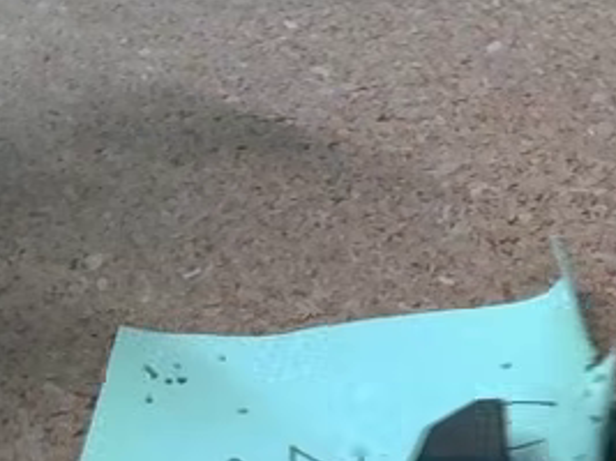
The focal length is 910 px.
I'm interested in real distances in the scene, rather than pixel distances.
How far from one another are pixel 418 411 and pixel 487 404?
0.79 inches

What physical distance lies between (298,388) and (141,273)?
4.4 centimetres

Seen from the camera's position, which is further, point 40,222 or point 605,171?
point 40,222

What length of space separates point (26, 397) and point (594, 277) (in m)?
0.09

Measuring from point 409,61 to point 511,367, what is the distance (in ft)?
0.28

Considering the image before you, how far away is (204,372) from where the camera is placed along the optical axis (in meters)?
0.13

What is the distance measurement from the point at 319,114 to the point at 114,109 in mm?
50

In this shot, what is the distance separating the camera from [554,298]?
121 mm

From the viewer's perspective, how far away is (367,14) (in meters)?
0.20

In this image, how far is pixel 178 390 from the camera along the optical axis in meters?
0.13

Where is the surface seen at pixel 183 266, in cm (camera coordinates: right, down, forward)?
(-2.0, 0.6, 15.5)

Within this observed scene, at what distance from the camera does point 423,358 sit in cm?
12.1

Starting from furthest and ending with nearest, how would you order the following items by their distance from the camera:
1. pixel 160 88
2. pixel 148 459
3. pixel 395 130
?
pixel 160 88 > pixel 395 130 > pixel 148 459

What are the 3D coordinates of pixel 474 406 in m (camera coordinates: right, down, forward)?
(0.018, 0.019, 0.095)

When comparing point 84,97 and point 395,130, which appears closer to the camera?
point 395,130

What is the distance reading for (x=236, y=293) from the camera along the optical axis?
0.476 feet

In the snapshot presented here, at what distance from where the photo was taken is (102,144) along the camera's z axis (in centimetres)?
19.5

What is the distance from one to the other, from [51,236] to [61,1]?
0.11 meters

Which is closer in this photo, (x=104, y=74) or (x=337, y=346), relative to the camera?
(x=337, y=346)

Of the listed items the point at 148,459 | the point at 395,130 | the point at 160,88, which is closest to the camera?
the point at 148,459

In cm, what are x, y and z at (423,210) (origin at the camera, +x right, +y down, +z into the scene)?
(1.9, -0.3, 14.6)

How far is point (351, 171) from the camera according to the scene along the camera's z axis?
16.0 cm

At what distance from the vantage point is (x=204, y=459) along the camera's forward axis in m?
0.12
